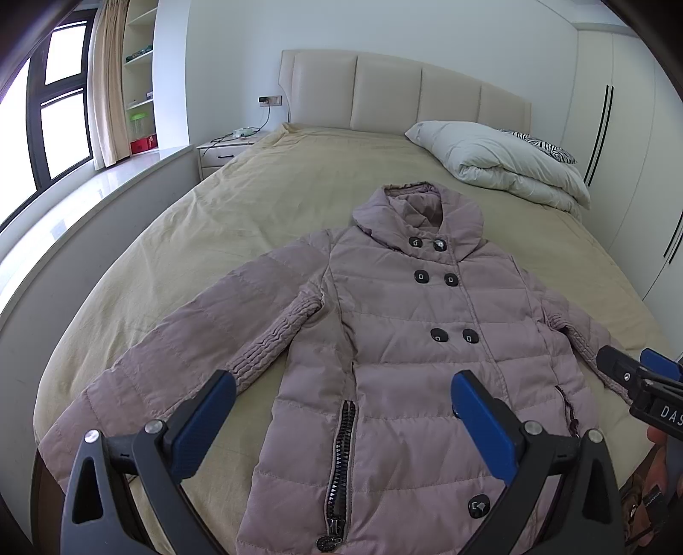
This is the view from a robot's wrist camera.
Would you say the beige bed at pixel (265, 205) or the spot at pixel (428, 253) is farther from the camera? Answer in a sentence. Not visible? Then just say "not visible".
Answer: Between the beige bed at pixel (265, 205) and the spot at pixel (428, 253), the more distant from the lens is the beige bed at pixel (265, 205).
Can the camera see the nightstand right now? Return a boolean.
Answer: true
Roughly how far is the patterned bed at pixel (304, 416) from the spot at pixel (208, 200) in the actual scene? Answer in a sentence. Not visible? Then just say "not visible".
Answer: not visible
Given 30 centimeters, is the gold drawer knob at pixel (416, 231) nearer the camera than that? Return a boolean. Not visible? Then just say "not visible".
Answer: not visible
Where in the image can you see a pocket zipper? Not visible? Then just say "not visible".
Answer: (340, 465)
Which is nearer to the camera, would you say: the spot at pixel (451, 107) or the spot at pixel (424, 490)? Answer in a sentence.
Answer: Of the spot at pixel (451, 107) and the spot at pixel (424, 490), the one in front from the camera's view is the spot at pixel (424, 490).
